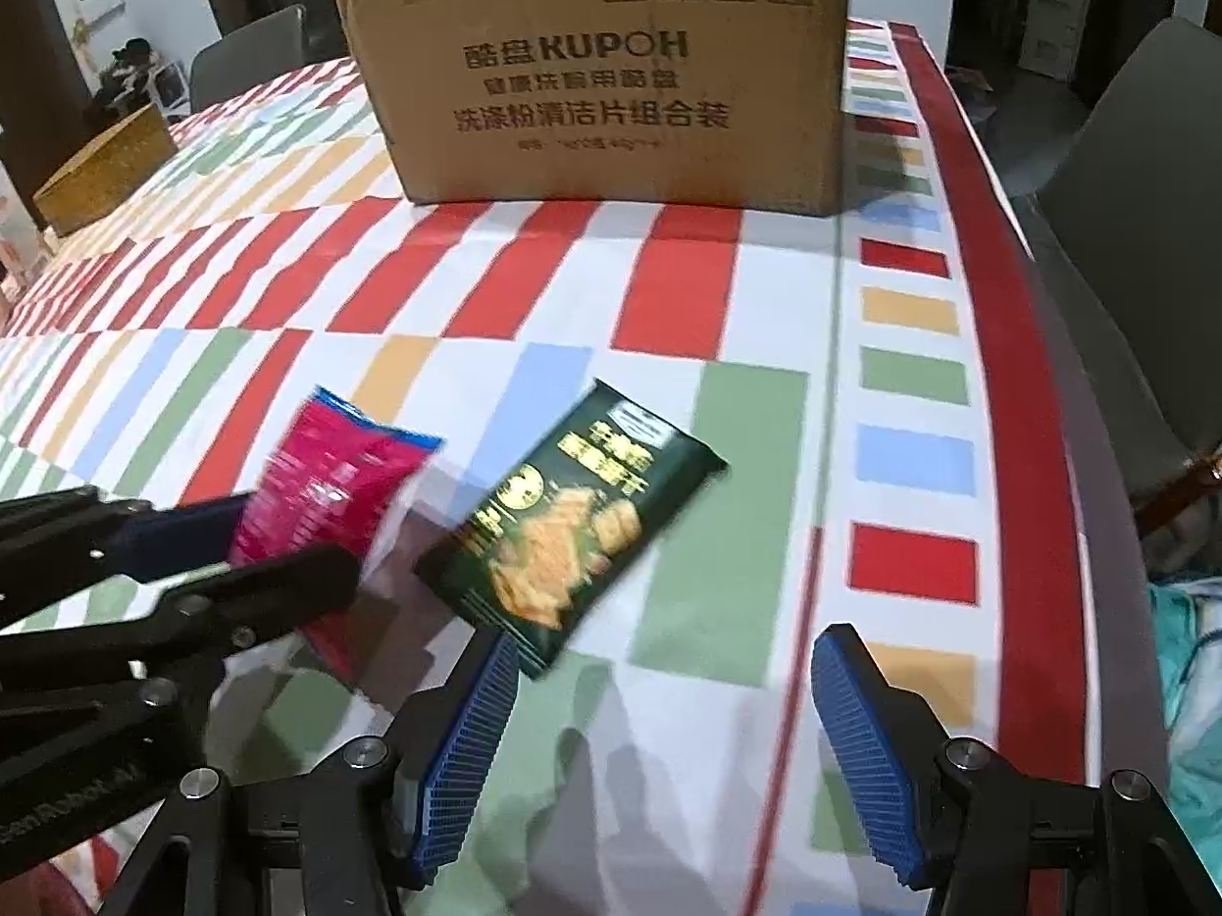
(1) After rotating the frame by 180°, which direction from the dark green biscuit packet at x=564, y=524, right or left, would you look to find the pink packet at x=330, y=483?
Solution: right
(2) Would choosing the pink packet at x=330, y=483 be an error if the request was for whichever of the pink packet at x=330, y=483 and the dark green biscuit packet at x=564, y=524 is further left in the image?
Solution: no
